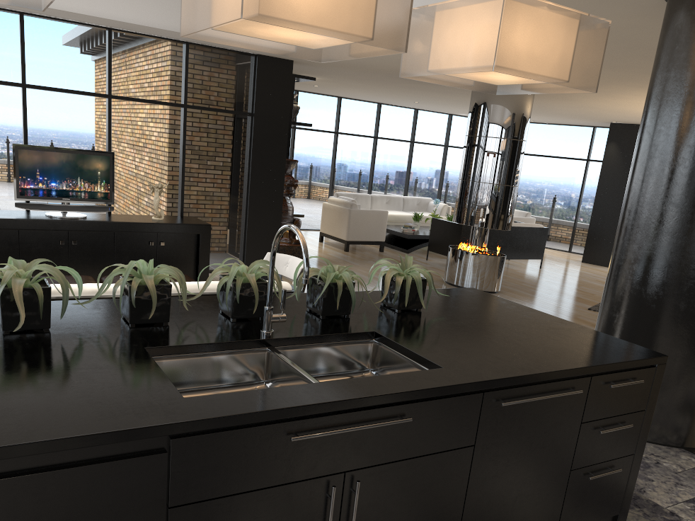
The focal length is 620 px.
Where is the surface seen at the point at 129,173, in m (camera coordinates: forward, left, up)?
(7.48, 2.56, 1.02)

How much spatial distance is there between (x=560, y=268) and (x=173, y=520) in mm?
11125

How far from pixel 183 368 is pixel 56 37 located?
19.9 ft

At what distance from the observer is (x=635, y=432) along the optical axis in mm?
2531

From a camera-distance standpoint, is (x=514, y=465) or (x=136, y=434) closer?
(x=136, y=434)

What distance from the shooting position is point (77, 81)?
23.1 feet

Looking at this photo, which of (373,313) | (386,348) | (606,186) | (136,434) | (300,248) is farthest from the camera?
(606,186)

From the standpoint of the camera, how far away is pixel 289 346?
225 centimetres

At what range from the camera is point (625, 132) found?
12.2 meters

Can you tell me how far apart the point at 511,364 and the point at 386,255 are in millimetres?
8965

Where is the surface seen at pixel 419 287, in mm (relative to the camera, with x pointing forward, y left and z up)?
(2743, -315, -121)

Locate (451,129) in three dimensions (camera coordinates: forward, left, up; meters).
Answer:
(14.83, -2.41, 2.99)

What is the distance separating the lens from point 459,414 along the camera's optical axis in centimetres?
197

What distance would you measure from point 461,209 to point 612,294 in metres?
5.11

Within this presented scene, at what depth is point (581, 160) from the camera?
14.0m

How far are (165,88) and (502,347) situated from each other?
20.5ft

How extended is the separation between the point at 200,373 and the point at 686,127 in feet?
9.65

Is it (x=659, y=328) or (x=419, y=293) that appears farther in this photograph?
(x=659, y=328)

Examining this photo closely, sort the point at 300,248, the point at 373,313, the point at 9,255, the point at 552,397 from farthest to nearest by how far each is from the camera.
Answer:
the point at 300,248, the point at 9,255, the point at 373,313, the point at 552,397

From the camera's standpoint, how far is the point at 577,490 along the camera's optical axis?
2.41m

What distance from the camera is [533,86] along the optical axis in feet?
8.94

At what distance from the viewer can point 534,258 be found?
11300 mm

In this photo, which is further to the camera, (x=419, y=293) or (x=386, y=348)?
(x=419, y=293)
